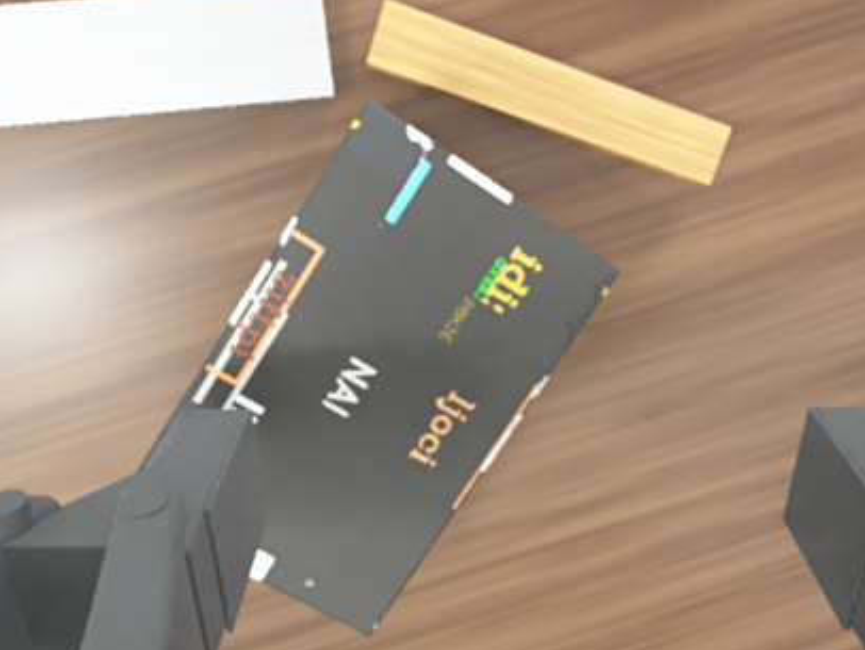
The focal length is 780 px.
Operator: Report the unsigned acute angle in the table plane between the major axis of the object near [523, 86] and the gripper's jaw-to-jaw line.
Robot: 19°
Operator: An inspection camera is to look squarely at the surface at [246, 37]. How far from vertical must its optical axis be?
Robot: 0°
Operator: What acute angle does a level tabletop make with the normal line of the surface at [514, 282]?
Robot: 90°
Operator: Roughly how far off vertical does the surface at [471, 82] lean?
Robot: 90°
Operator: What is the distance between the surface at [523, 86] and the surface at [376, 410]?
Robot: 3in
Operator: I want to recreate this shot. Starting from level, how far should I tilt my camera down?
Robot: 77°
